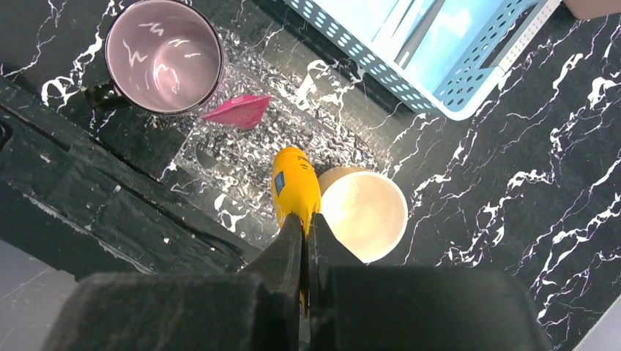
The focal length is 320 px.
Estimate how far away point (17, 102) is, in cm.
32.0
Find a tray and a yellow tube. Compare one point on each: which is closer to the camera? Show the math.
Tray: at (253, 142), depth: about 35.3 cm
Yellow tube: at (293, 183), depth: about 17.2 cm
Compare the depths: 17.2 < 35.3
Closer: yellow tube
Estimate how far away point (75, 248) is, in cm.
34.6
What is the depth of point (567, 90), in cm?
39.0
